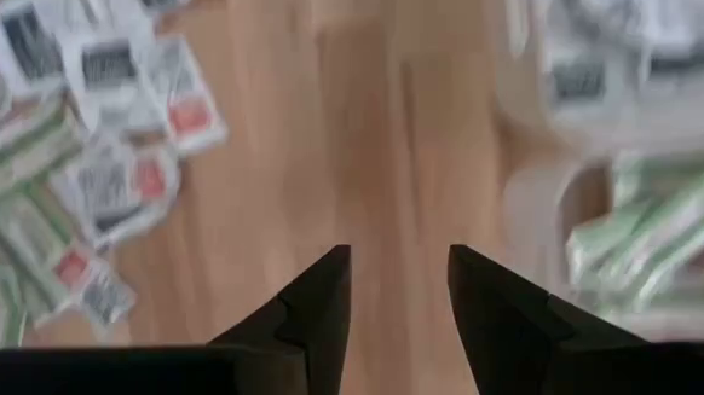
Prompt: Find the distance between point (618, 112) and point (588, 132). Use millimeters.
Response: Approximately 17 mm

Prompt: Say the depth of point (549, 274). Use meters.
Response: Approximately 0.216 m

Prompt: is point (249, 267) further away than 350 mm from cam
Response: No

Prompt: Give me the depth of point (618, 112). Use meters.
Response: Approximately 0.195 m

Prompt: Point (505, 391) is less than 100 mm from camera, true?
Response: Yes

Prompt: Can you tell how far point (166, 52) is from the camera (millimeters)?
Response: Approximately 212 mm

